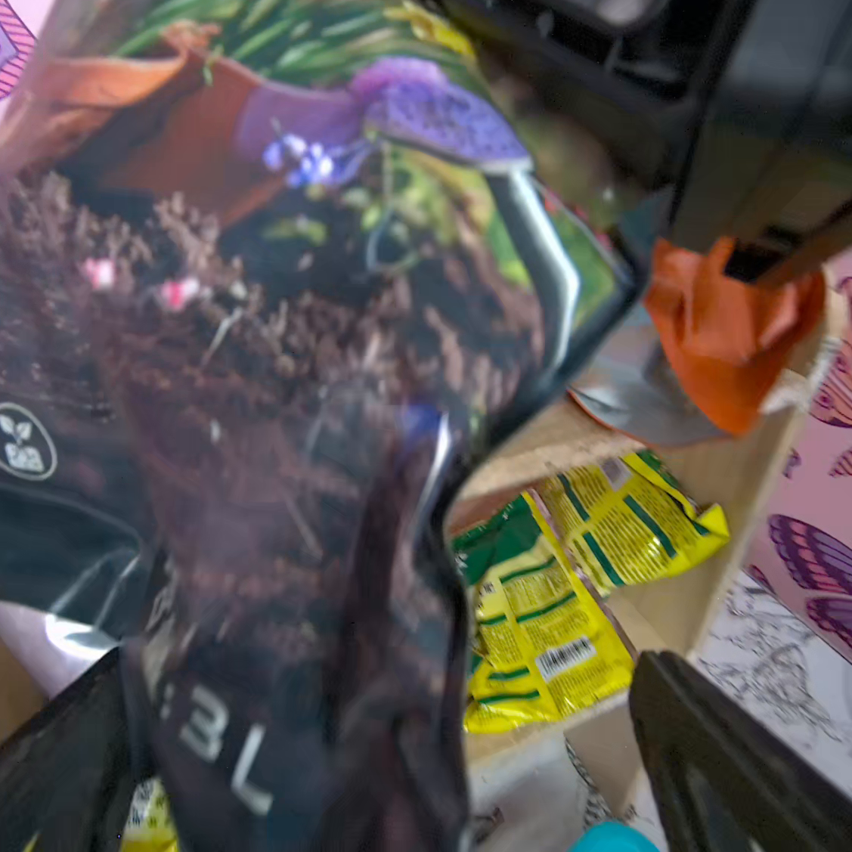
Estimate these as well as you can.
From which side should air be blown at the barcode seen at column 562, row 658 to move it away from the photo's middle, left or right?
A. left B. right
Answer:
A. left
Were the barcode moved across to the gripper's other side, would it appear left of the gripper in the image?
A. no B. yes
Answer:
B. yes
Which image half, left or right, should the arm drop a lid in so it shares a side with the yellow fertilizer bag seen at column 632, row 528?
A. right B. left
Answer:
A. right
